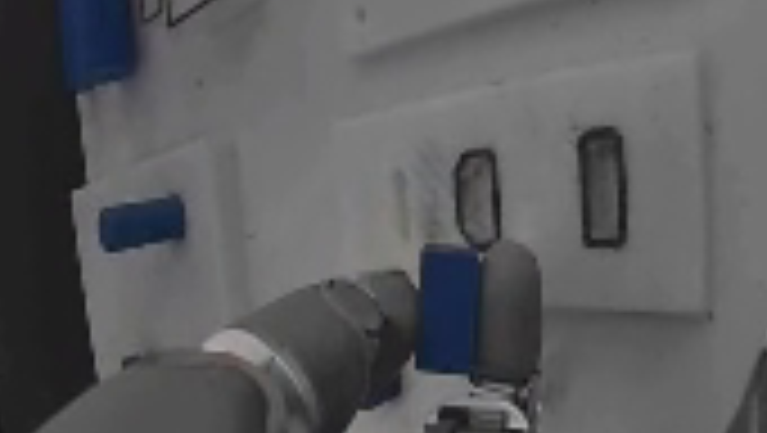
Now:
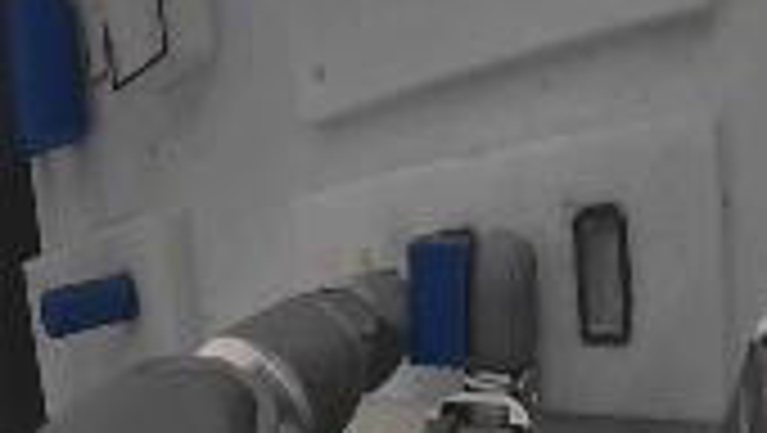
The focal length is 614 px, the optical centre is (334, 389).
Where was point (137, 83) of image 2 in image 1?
[190, 21]
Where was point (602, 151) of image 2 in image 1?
[603, 82]
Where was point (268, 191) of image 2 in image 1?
[311, 119]
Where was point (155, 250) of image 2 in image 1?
[203, 174]
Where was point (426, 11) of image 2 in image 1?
out of view
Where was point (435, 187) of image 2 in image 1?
[460, 113]
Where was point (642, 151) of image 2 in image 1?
[637, 82]
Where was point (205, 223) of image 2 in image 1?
[251, 149]
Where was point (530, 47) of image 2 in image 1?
out of view
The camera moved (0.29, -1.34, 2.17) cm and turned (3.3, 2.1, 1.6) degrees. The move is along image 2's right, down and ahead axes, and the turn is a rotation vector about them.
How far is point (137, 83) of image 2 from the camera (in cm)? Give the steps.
Match in image 1: (190, 21)
Lens distortion: too large to triangulate
Depth ≈ 20.1 cm
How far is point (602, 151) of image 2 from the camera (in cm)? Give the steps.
Match in image 1: (603, 82)
Lens distortion: too large to triangulate
Depth ≈ 11.2 cm
